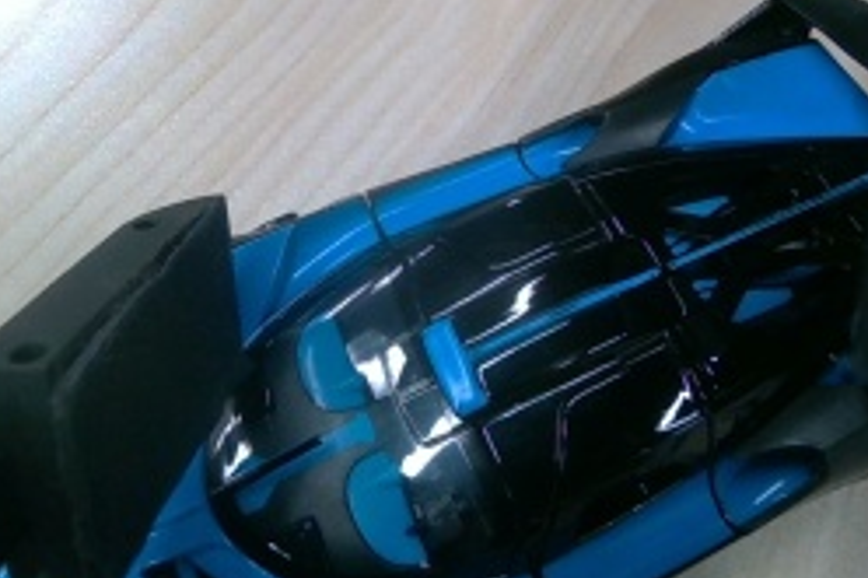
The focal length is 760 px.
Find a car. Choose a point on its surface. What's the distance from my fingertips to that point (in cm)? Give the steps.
Where the fingertips would meet: pixel (537, 240), depth ~ 11.4 cm
Car: pixel (551, 387), depth ~ 8.8 cm
Forward = object depth - fingertip depth = 8.8 - 11.4 = -2.6 cm
Right of the fingertips ~ 0.0 cm
Down from the fingertips ~ 1.6 cm
Total distance = sqrt(forward**2 + right**2 + down**2) = sqrt((-2.6)**2 + 0.0**2 + 1.6**2) = 3.1 cm
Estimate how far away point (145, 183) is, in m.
0.138
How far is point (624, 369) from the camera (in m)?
0.090
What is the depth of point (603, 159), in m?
0.111
